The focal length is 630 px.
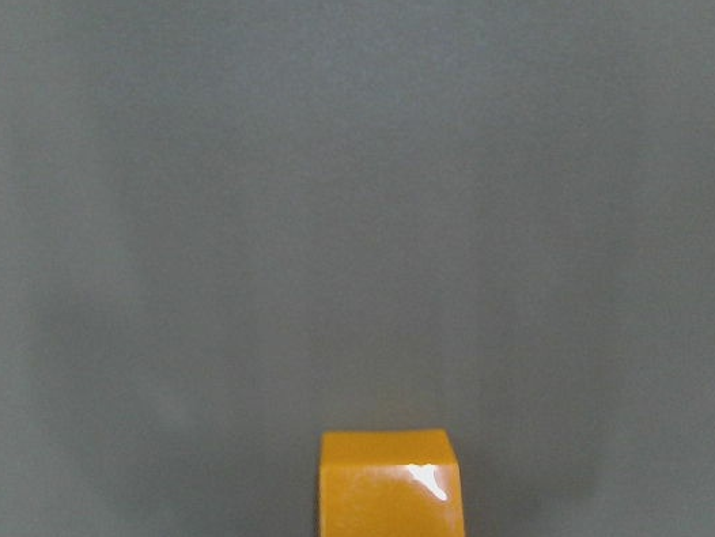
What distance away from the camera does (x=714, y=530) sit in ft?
0.557

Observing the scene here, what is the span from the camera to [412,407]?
16.2 centimetres

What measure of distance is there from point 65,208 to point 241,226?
0.043 metres

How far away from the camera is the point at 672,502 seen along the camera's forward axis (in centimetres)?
16.8

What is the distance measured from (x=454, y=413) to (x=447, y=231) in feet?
0.155

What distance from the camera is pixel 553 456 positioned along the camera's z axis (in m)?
0.165

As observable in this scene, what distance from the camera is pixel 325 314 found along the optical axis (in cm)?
15.8

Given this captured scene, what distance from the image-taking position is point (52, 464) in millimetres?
162

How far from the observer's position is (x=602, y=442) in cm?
16.5

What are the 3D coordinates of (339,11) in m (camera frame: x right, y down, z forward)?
(-0.004, -0.060, 0.147)

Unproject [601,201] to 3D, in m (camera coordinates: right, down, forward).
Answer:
(0.059, -0.016, 0.155)

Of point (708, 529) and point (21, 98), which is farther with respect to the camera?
point (708, 529)

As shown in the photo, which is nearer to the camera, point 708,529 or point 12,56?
point 12,56

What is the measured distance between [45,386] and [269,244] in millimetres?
69

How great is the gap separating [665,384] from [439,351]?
0.058 meters

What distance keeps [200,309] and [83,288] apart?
3.0cm

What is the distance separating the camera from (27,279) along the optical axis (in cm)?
15.5

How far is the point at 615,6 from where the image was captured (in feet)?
0.487

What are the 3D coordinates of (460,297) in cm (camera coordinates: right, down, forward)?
(2.6, 0.7, 15.8)

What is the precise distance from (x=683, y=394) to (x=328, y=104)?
4.57 inches
